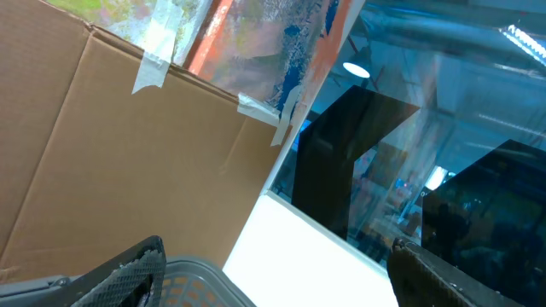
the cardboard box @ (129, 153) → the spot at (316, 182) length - 534 mm
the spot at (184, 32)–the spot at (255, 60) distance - 190 mm
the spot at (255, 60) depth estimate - 635 mm
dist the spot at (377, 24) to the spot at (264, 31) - 410 mm
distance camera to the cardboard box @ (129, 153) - 493 mm
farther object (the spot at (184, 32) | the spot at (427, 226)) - The spot at (427, 226)
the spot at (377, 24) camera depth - 825 mm
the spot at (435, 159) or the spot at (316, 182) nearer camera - The spot at (435, 159)
